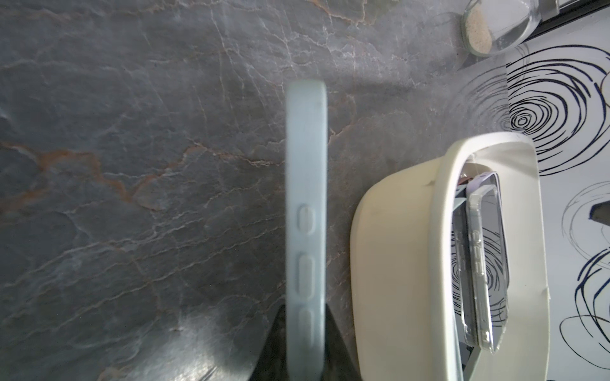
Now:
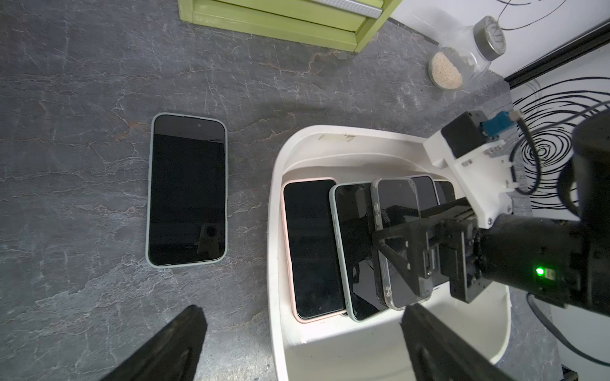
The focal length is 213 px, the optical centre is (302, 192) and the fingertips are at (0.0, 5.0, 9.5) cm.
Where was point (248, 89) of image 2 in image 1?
[291, 50]
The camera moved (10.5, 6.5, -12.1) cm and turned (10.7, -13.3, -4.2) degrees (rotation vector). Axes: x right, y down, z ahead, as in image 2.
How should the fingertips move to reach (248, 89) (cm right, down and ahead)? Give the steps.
Match in image 1: (291, 50)
Lens distortion: small
Without the rotation = (291, 50) rotated by (-10.7, 13.3, 4.2) degrees = (348, 101)
Disparity in x = 348 − 248 = 100 px
Pixels from centre = 348 − 302 = 46 px
Depth = (focal length × move right − pixels from centre × move ahead) ÷ disparity = (213 × 10.5 − 46 × (-12.1)) ÷ 100 = (2236.5 − (-556.6)) ÷ 100 = 2793.1 ÷ 100 = 27.9 cm
Right of the camera ≈ -7.1 cm
Down from the camera ≈ -12.8 cm
From the fingertips = (right, down, depth) − fingertips = (-7.1, -12.8, 27.9) − (0.0, 5.0, 9.5) = (-7.1, -17.8, 18.4) cm
Would closing now pinch that exact spot? no
